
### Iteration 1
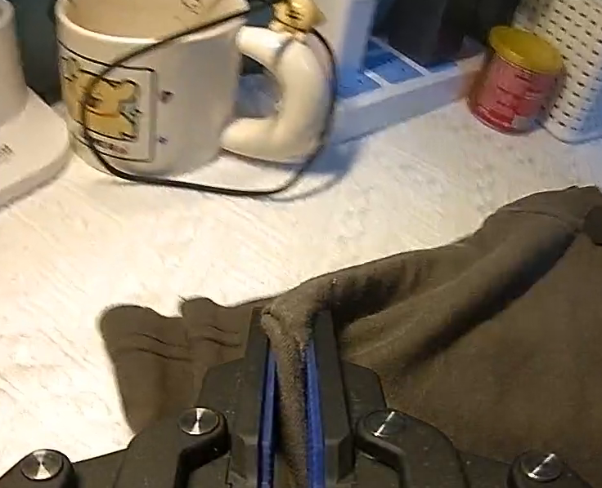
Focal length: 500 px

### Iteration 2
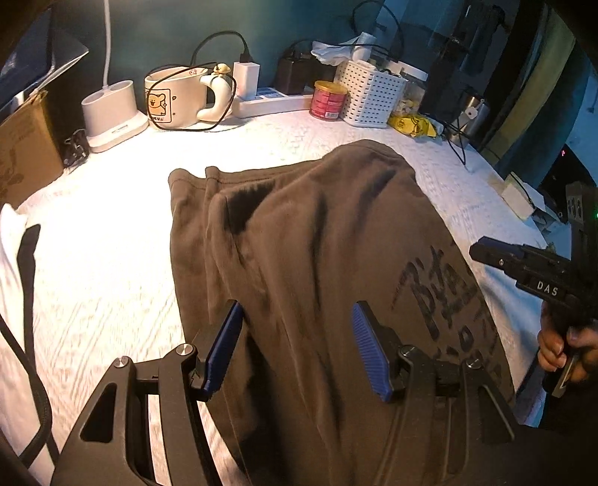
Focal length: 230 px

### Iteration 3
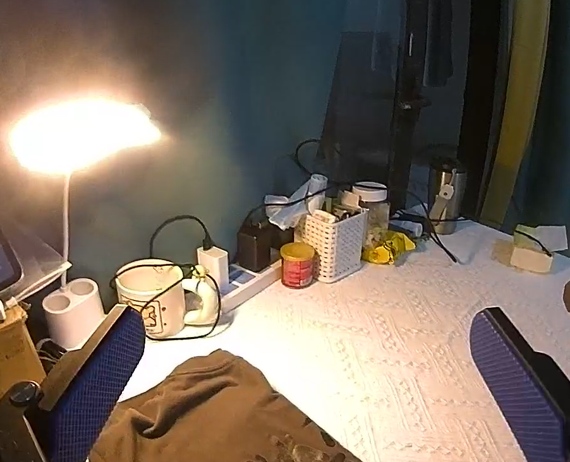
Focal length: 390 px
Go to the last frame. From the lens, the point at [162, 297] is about 488 millimeters away.
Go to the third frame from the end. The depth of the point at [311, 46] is 223 millimeters.
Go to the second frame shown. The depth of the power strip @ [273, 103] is 315 millimeters.
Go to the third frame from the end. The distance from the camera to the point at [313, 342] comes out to 103 millimeters.
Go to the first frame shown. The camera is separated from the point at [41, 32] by 235 millimeters.
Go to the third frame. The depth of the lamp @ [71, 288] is 470 millimeters.
